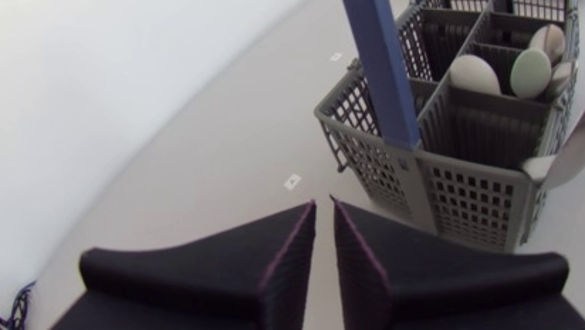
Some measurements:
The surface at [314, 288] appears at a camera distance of 10 inches.
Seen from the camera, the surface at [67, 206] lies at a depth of 21 inches.
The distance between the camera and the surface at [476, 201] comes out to 6 inches.
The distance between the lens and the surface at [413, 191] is 8 inches.
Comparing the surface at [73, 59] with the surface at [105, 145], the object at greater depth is the surface at [105, 145].
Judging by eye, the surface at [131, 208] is 19 inches from the camera.
